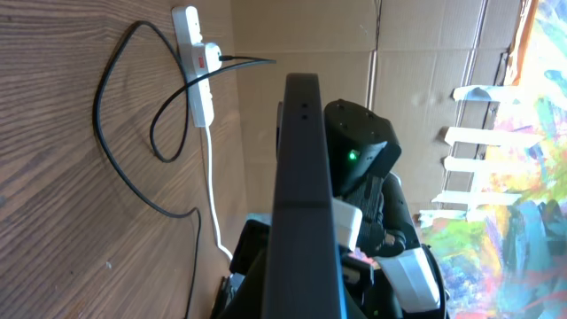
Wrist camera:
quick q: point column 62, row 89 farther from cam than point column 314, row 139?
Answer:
Yes.
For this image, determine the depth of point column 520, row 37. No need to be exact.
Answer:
Around 85 centimetres.
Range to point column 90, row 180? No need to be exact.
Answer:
Around 27 centimetres.
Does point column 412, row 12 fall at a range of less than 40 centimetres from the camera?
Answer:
No.
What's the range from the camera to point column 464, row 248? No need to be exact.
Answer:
Around 118 centimetres.
